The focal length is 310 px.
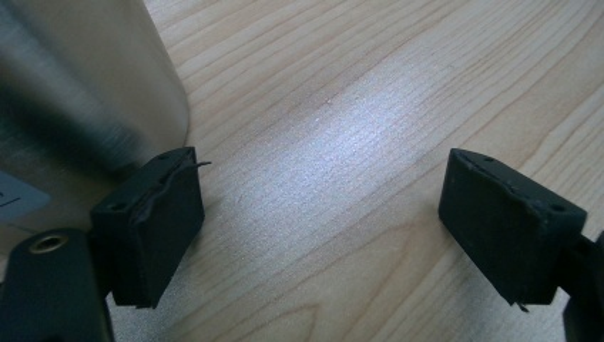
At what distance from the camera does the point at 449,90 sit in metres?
0.127

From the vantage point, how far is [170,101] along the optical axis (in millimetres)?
92

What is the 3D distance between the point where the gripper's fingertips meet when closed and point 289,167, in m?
0.010

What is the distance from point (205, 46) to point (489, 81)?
4.81 inches

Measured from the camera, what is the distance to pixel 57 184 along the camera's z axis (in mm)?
72

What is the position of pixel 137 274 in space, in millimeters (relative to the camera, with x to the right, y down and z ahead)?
(-34, 21, 64)

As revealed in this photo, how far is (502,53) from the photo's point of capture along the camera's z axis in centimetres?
13.6

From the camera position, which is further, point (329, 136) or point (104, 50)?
point (329, 136)

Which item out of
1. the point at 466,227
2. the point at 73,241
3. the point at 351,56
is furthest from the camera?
the point at 351,56

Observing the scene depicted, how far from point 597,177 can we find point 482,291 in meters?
0.064

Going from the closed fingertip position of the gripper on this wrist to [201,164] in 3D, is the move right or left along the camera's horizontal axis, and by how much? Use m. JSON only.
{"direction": "left", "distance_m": 0.039}

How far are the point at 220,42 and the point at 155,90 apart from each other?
0.055 m

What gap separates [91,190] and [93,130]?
0.015 metres

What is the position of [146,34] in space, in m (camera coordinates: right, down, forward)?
(-0.044, -0.039, 0.087)

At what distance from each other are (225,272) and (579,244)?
0.088 metres

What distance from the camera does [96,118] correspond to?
2.81 inches

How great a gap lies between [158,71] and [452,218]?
0.098 metres

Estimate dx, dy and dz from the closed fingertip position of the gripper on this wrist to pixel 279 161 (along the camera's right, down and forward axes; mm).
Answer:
(-13, 1, 4)

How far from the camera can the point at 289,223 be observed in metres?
0.102

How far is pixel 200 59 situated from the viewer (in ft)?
0.430

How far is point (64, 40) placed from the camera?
60mm

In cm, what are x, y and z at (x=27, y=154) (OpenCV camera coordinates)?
(-5.5, -0.3, 6.2)

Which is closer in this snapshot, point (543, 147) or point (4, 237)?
point (4, 237)

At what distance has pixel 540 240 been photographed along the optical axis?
0.201 ft

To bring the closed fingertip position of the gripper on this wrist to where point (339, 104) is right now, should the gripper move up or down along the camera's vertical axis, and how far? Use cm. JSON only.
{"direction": "up", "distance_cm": 2.2}

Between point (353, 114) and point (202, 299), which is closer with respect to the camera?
point (202, 299)

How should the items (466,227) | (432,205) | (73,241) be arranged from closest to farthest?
(73,241), (466,227), (432,205)
